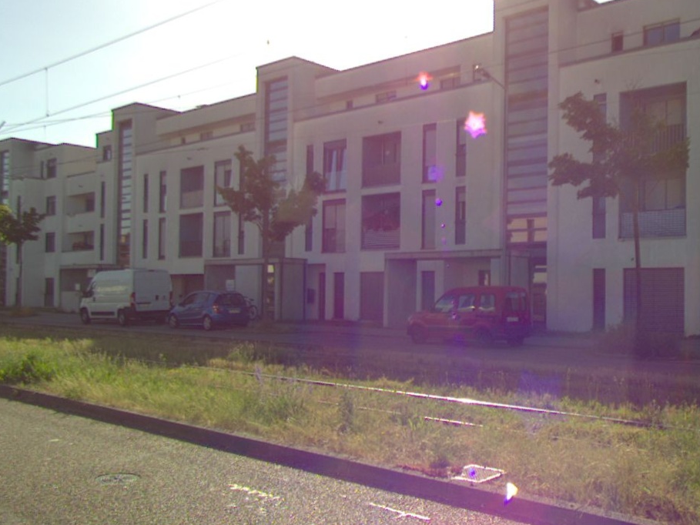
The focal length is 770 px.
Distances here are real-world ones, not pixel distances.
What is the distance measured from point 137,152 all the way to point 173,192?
541 cm

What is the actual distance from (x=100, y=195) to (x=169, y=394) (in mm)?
47374

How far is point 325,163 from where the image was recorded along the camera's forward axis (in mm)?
38067

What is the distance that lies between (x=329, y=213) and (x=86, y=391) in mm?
28566

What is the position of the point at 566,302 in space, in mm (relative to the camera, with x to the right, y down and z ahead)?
(8079, 1462, 27845)

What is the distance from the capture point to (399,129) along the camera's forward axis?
113 feet

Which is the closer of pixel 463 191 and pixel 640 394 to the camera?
pixel 640 394

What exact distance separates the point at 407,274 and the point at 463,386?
1943cm

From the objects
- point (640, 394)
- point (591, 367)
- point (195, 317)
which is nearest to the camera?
point (640, 394)

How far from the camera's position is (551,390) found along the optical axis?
12100 millimetres

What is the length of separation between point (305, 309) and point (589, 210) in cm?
1449

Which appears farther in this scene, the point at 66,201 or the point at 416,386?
the point at 66,201

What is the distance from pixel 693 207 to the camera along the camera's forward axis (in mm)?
24489

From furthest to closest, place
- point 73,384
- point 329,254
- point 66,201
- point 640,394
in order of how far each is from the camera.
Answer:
point 66,201, point 329,254, point 640,394, point 73,384

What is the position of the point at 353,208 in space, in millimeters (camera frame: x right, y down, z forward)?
(248, -2456, 36423)

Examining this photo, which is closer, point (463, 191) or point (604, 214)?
point (604, 214)

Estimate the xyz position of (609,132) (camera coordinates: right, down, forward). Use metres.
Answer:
(6.36, -3.09, 18.26)

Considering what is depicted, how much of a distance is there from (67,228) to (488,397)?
5614 cm

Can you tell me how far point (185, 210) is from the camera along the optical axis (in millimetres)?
47092

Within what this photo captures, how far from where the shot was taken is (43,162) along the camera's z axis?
211 feet

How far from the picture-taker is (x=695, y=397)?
10.6 meters

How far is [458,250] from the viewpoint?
31.7 m

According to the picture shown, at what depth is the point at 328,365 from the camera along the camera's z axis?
16122 mm
